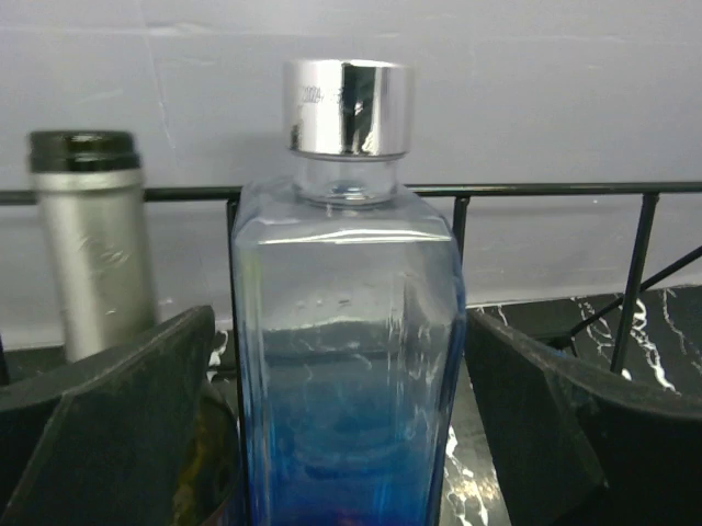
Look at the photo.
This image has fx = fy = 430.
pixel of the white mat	White mat not found.
blue square bottle visible	True.
farther object (pixel column 543, row 267 | pixel column 162, row 178)	Pixel column 543, row 267.
